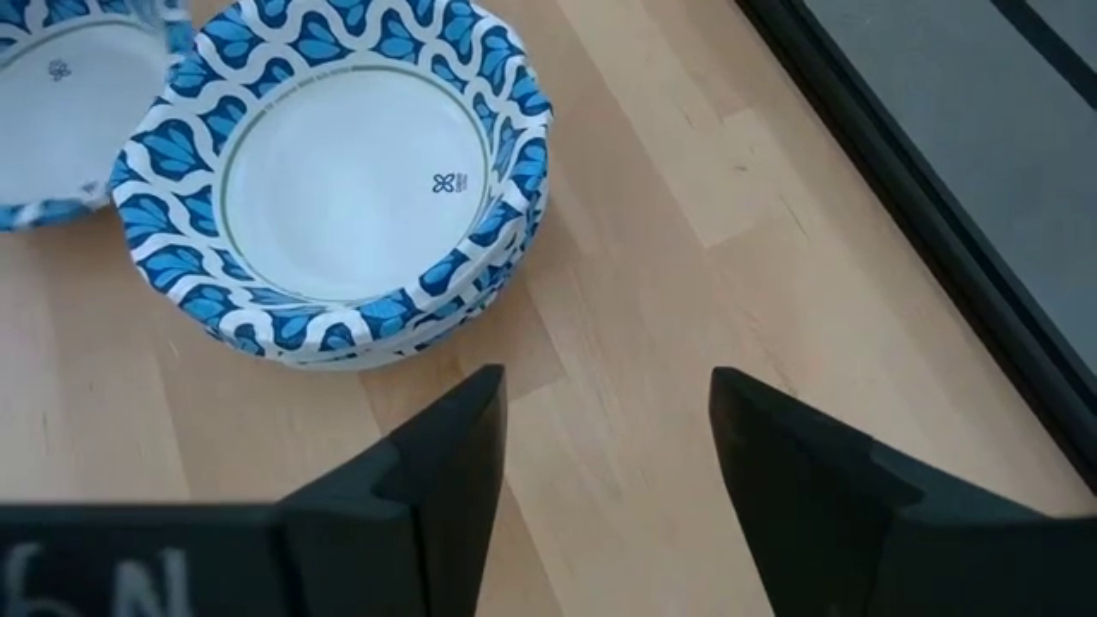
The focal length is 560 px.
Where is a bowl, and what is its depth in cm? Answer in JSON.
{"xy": [333, 163], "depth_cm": 26.8}
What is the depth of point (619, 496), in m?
0.258
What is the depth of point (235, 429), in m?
0.267
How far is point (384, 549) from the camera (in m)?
0.057
